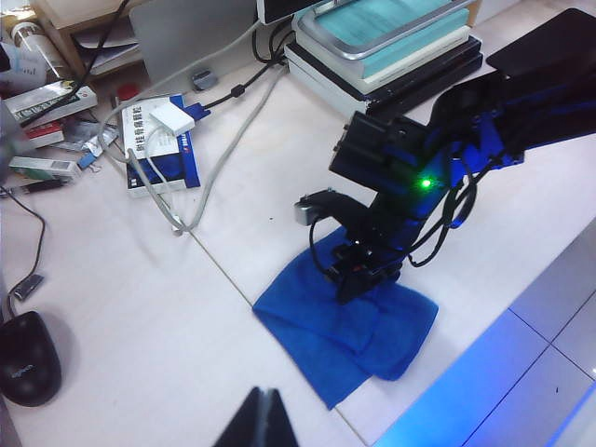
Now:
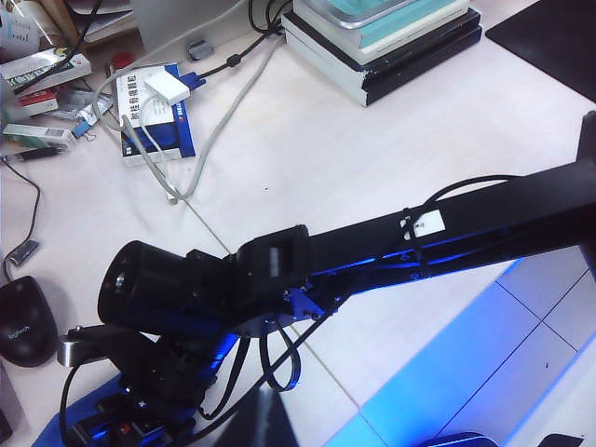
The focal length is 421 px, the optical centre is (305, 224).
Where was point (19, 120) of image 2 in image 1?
[25, 153]
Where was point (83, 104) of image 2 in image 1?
[89, 136]
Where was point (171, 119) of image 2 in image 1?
[176, 150]
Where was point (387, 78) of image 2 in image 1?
[389, 107]
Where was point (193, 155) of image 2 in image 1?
[198, 185]
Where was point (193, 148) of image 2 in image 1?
[198, 178]
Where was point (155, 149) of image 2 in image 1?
[160, 180]
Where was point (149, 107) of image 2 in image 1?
[154, 138]
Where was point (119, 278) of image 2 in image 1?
moved
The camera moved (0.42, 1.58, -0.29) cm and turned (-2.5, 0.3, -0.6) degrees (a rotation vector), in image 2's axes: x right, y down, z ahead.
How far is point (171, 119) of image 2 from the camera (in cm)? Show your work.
Match in image 1: (176, 150)
Lens distortion: small
Corrected for the turn = (176, 150) rotated by (2.5, -0.3, 0.6) degrees = (173, 129)
Parallax in y = 129 - 119 = 10 px
Pixels from centre = 129 - 224 = -95 px
Depth = (focal length · move down - pixels from centre · move ahead) / parallax = (421 · 1.58 - (-95) · (-0.29)) / 10 = (665.18 - 27.55) / 10 = 637.63 / 10 = 63.8 cm
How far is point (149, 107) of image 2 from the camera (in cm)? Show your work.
Match in image 1: (154, 138)
Lens distortion: small
Corrected for the turn = (154, 138) rotated by (2.5, -0.3, 0.6) degrees = (151, 117)
Parallax in y = 117 - 107 = 10 px
Pixels from centre = 117 - 224 = -107 px
Depth = (focal length · move down - pixels from centre · move ahead) / parallax = (421 · 1.58 - (-107) · (-0.29)) / 10 = (665.18 - 31.03) / 10 = 634.15 / 10 = 63.4 cm
